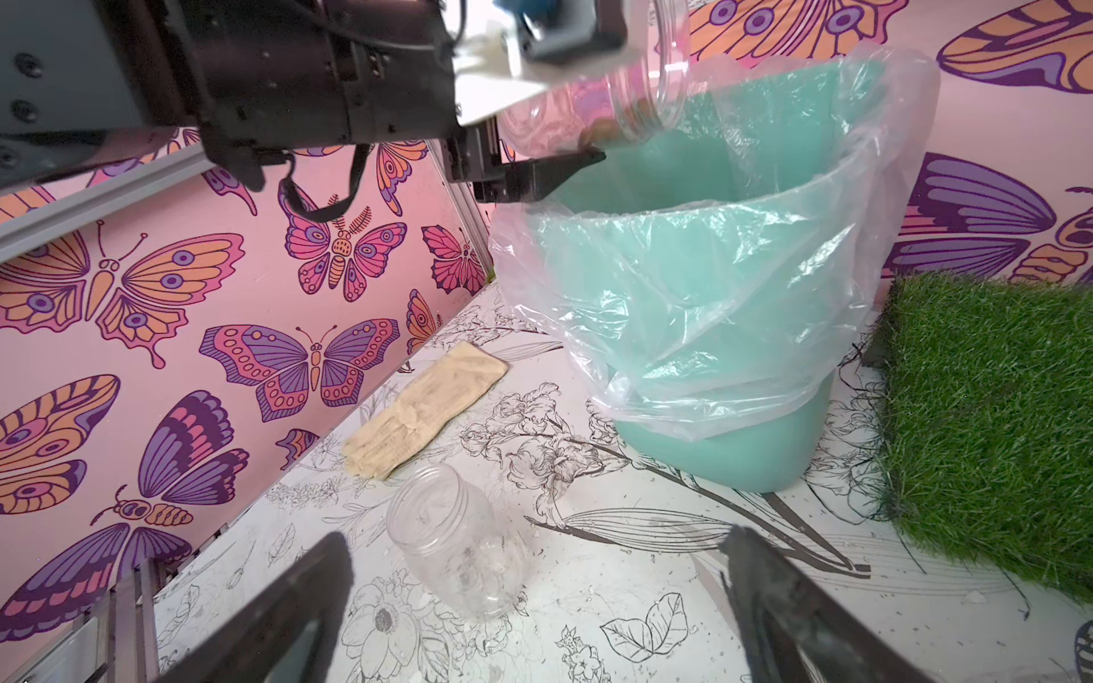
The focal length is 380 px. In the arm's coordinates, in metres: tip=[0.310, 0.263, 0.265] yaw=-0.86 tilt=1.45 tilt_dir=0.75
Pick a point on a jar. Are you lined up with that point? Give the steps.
Jar: at (464, 553)
Spot straight below the gripper: below the image
Gap right in the image ≈ -0.117 m
Gap up in the image ≈ 0.102 m
Image right, in the arm's axes = (cos(yaw), sin(yaw)) = (cos(-0.86), sin(-0.86)) = (0.652, -0.758)
Image up, in the arm's axes = (-sin(yaw), cos(yaw)) = (0.758, 0.652)
Move = gap right × image right + gap up × image up = -0.117 × (0.652, -0.758) + 0.102 × (0.758, 0.652) = (0.001, 0.155) m
New position = tip + move = (0.310, 0.263) + (0.001, 0.155) = (0.311, 0.418) m
Length of the move = √(0.001² + 0.155²) = 0.155 m
Lined up (within 0.02 m)? 0.155 ≥ 0.02, so no
